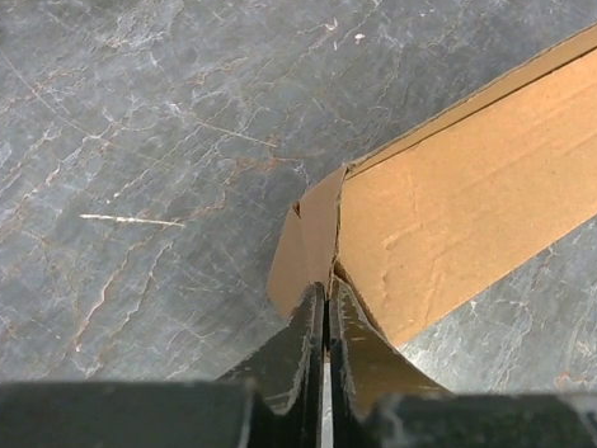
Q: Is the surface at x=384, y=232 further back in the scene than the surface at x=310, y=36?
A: Nope
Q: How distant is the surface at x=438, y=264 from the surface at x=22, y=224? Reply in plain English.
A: Around 283 mm.
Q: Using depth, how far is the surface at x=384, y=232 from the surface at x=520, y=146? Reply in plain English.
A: roughly 68 mm
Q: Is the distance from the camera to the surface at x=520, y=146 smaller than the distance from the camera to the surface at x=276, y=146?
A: Yep
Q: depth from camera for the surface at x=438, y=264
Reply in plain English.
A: 170 mm or so.
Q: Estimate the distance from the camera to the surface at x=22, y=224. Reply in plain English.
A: Approximately 336 mm.
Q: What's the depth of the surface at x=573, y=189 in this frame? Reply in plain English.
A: The camera is 187 mm from the surface at x=573, y=189.
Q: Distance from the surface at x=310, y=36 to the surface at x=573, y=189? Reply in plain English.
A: Best guess: 274 mm.
